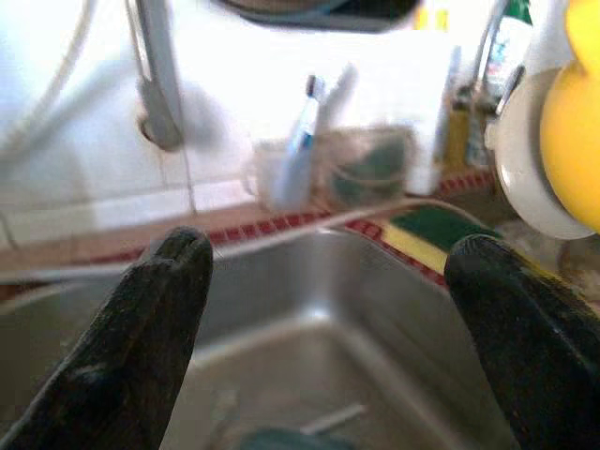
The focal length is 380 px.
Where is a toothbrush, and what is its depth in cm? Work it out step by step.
Location: (292, 180)
Edge pixels: (285, 209), (327, 73)
Size in pixels = sqrt((327 - 285)^2 + (209 - 73)^2) = 142 px
Actual size ≈ 16.0 cm
Distance = focal length * actual size / size in pixels = 380 * 16.0 / 142 = 42.8 cm
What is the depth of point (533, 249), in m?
0.568
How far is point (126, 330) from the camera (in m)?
0.061
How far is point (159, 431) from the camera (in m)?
0.072
